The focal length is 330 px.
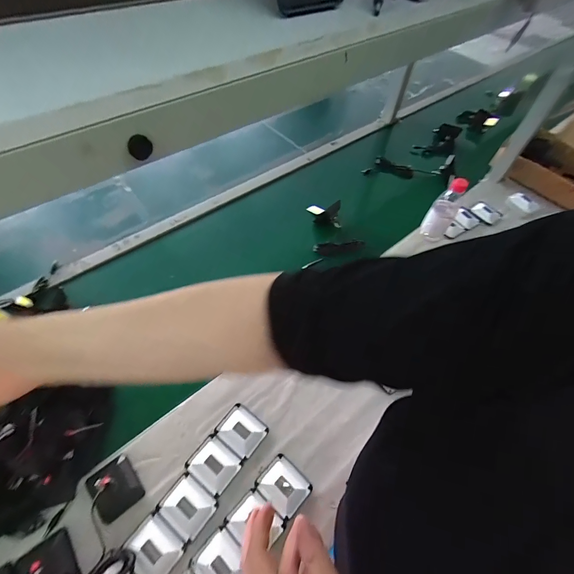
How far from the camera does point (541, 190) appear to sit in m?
1.16

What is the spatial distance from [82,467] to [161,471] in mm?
129

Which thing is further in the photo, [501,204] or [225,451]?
[501,204]

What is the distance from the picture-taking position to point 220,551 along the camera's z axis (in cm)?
49.5

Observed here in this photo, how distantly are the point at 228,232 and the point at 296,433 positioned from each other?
0.61 m

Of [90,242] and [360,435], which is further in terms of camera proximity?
[90,242]

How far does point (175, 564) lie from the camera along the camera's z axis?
1.596ft

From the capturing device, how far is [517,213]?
101.1 centimetres

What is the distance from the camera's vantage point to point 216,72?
0.25 m

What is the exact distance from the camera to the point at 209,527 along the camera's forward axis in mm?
518

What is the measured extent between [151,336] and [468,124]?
59.03 inches

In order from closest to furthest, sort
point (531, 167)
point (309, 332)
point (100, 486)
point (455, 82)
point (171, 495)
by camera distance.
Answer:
point (309, 332) → point (100, 486) → point (171, 495) → point (531, 167) → point (455, 82)

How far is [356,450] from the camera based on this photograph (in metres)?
0.57

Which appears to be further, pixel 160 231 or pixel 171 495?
pixel 160 231

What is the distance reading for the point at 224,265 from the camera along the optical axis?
38.53 inches

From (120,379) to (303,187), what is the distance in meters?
0.95

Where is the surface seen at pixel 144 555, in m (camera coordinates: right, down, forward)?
(-0.209, 0.395, 0.483)

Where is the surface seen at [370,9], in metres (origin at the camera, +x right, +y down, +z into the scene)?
(0.088, -0.290, 0.344)

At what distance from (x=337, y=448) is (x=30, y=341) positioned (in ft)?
1.63

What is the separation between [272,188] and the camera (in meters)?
1.06

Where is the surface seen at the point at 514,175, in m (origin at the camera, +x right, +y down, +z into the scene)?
(0.781, -0.384, 1.129)

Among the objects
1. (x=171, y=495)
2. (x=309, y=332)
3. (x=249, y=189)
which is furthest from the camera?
(x=249, y=189)

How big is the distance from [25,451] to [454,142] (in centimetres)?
158.0
